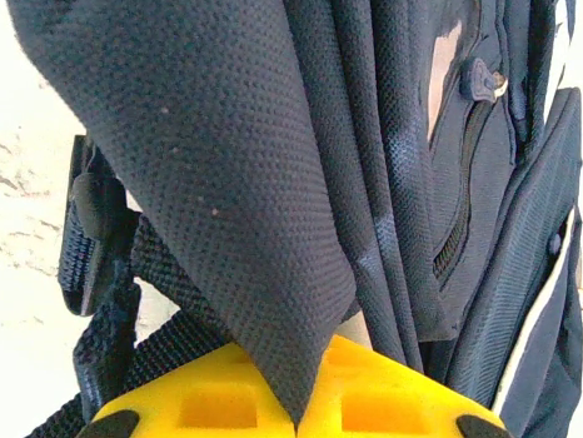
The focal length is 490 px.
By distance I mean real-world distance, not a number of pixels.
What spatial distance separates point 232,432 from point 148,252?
32 millimetres

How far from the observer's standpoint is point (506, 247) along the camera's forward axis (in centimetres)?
25.6

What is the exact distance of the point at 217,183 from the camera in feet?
0.191

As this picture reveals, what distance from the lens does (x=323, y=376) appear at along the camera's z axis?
75mm

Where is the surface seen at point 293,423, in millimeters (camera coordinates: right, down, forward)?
(0, 27, 64)

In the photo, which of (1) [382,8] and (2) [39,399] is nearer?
(1) [382,8]

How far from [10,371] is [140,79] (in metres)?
0.139

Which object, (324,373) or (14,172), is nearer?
(324,373)

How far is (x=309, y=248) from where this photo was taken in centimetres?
6.7

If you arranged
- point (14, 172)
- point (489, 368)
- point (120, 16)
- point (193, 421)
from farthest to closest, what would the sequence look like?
point (489, 368)
point (14, 172)
point (193, 421)
point (120, 16)

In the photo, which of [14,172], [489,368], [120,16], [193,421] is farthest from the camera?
[489,368]

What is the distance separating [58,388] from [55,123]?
0.089 meters

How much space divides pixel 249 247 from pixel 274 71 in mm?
22

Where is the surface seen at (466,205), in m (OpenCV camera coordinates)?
(0.085, -0.007, 0.238)

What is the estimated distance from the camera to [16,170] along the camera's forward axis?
0.150 m

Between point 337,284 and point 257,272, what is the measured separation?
0.017 meters

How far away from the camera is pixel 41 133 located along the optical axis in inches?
6.06

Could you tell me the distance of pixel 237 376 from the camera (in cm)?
7.4

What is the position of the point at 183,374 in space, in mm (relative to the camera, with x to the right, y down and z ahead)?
(-16, 23, 74)

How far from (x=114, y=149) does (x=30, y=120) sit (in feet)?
0.377

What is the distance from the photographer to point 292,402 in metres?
0.067

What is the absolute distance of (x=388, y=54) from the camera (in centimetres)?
9.0

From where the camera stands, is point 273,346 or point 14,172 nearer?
point 273,346
